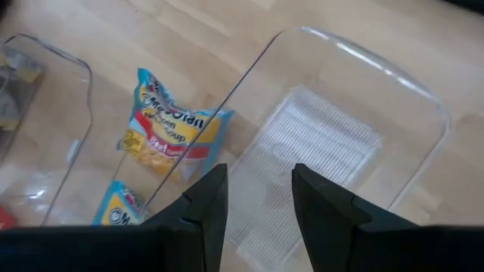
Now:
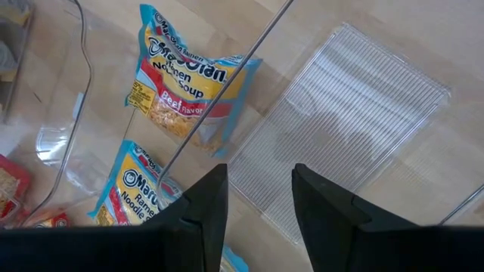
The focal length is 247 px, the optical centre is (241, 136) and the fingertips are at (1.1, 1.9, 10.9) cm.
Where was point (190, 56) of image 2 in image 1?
[176, 108]
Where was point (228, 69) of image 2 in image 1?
[206, 118]
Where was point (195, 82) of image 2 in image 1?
[179, 129]
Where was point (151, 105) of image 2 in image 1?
[140, 148]
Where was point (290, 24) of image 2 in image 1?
[256, 82]
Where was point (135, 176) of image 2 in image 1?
[120, 214]
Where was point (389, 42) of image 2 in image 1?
[332, 98]
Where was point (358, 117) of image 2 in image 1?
[316, 157]
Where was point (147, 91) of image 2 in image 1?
[138, 137]
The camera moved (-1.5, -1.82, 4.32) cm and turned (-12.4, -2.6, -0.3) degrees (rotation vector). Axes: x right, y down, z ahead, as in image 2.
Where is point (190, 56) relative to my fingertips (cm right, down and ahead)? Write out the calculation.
Match in image 1: (176, 108)
Lens distortion: small
Without the rotation = (176, 108) rotated by (12.4, 2.6, 0.3) degrees = (185, 52)
Shift in x = 185 - 190 = -5 px, too small to triangulate
Depth by eye ≈ 23.8 cm
Right of the camera = (x - centre x) · depth / focal length = (190 - 241) · 23.8 / 247 = -4.9 cm
Down from the camera = (y - centre y) · depth / focal length = (56 - 136) · 23.8 / 247 = -7.7 cm
Offset = (right, down, depth) - fingertips = (-4.9, -7.7, 23.8) - (1.1, 1.9, 10.9) = (-6.0, -9.6, 12.9) cm
Would the fingertips close on that exact spot? no
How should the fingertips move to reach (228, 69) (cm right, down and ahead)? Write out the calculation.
Match in image 1: (206, 118)
Lens distortion: small, but the shift is too small to rely on once the turn is undone
Depth by eye ≈ 22.1 cm
Right of the camera = (x - centre x) · depth / focal length = (228 - 241) · 22.1 / 247 = -1.2 cm
Down from the camera = (y - centre y) · depth / focal length = (69 - 136) · 22.1 / 247 = -6.0 cm
Offset = (right, down, depth) - fingertips = (-1.2, -6.0, 22.1) - (1.1, 1.9, 10.9) = (-2.3, -7.9, 11.2) cm
Would the fingertips close on that exact spot? no
